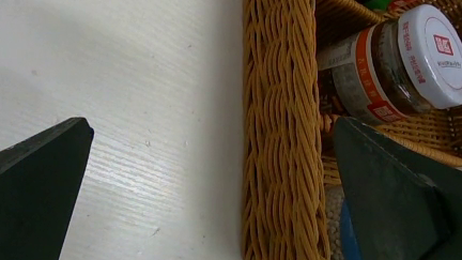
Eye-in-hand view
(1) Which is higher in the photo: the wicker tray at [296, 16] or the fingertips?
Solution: the wicker tray at [296, 16]
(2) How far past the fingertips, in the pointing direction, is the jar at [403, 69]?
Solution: 6.9 centimeters
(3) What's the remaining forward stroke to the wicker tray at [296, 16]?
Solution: 9.8 centimeters
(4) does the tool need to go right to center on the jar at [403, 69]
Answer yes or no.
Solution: yes
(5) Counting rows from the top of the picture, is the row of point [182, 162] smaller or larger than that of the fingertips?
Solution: larger
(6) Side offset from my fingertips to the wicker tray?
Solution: 4.7 centimeters to the right
